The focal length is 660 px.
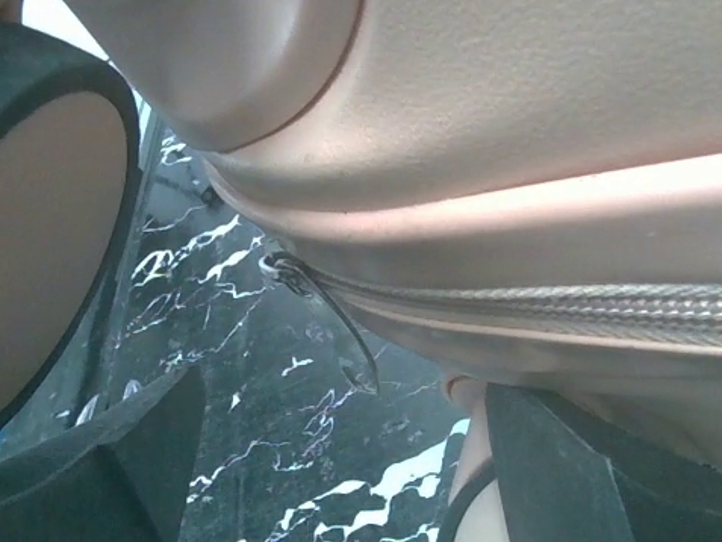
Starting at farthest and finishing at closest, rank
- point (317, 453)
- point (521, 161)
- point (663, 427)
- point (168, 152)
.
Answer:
point (168, 152) → point (317, 453) → point (663, 427) → point (521, 161)

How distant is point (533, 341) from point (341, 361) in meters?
0.17

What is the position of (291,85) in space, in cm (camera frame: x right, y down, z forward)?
(-0.9, -2.5, 8.8)

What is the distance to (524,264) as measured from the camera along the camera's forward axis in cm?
8.7

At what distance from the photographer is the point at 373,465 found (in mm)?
235

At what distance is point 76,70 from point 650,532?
0.09 metres

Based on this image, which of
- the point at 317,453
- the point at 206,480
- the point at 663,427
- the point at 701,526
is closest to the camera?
the point at 701,526

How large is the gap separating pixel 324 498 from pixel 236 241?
0.18 meters

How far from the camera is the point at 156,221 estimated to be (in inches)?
17.73

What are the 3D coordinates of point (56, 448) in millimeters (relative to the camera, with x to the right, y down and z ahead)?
(-43, 25, 92)

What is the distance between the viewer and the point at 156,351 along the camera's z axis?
1.169 ft

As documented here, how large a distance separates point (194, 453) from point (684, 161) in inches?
4.41

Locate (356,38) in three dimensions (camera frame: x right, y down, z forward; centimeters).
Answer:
(-0.1, -2.9, 8.2)

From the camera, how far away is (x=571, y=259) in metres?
0.08

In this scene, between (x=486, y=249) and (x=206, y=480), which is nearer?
(x=486, y=249)

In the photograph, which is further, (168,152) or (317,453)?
(168,152)

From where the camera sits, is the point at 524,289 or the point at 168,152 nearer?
the point at 524,289

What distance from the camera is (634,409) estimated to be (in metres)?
0.11

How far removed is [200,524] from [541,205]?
0.23m

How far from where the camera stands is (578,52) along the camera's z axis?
0.07 m

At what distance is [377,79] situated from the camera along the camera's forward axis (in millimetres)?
83

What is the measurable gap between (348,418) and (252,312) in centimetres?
9.7

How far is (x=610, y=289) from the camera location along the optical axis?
0.08 m
